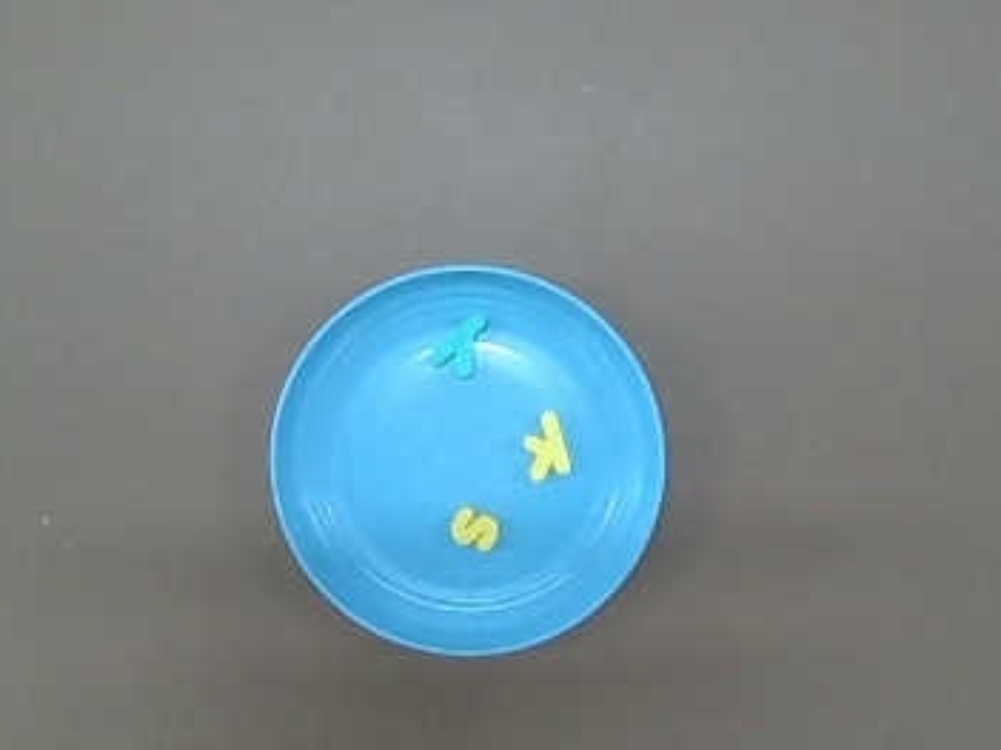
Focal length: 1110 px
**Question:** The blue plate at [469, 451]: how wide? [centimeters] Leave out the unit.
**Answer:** 20

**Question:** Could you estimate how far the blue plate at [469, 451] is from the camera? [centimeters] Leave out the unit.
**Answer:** 57

